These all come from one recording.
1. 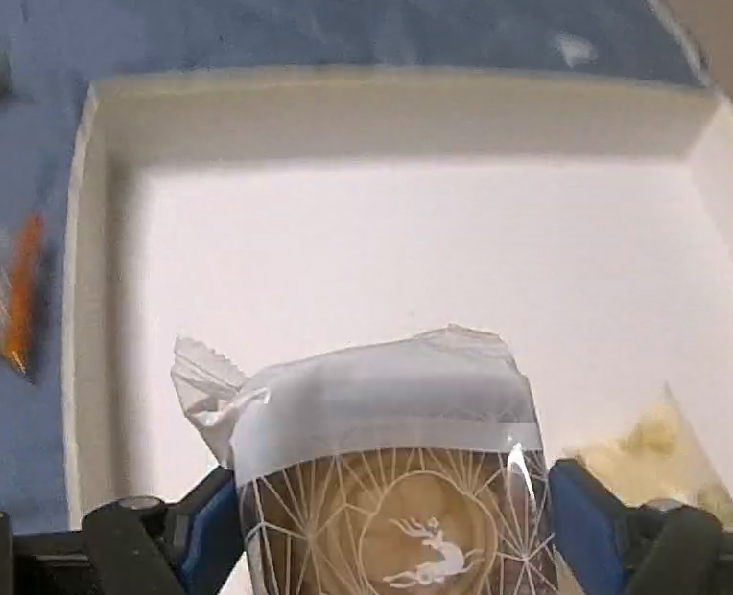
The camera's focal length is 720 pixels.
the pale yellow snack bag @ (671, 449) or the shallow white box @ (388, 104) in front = The pale yellow snack bag
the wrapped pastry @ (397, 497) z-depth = 12.9 centimeters
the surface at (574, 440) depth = 27.8 centimeters
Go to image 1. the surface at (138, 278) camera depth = 28.5 centimeters
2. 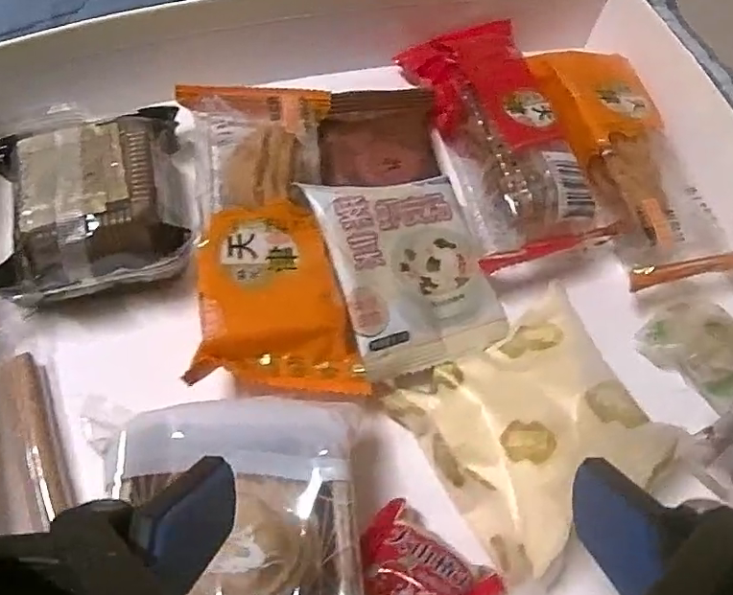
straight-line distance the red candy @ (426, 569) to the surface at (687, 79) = 24.4 centimeters
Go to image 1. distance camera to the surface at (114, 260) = 28.4 centimeters
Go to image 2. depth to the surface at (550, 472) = 21.0 centimeters
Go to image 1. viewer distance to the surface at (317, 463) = 12.9 centimeters
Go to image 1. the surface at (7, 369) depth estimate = 25.2 centimeters
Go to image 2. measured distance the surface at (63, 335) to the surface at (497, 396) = 15.5 centimeters
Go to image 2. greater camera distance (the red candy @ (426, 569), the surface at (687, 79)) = The surface at (687, 79)
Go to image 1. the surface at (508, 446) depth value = 13.8 centimeters
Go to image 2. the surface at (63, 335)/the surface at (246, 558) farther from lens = The surface at (63, 335)
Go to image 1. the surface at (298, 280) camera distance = 29.7 centimeters
